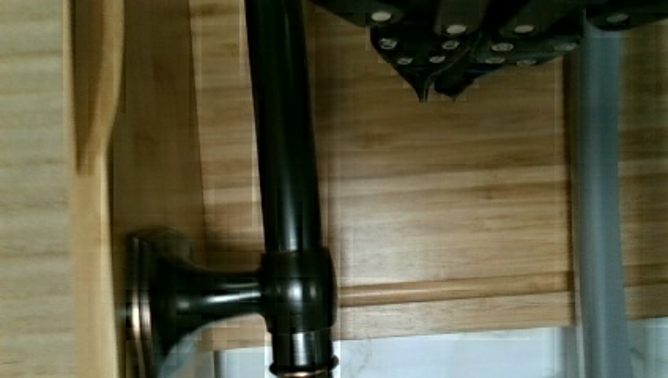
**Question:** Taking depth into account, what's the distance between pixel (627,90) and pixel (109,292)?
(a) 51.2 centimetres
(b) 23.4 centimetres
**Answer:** (b)

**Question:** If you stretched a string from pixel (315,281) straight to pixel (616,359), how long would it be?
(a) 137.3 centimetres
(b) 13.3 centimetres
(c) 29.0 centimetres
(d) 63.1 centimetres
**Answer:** (b)

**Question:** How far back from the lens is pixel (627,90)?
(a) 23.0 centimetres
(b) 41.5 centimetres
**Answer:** (a)

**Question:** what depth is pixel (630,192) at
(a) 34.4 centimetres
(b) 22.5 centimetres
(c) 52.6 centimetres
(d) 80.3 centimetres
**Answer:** (b)

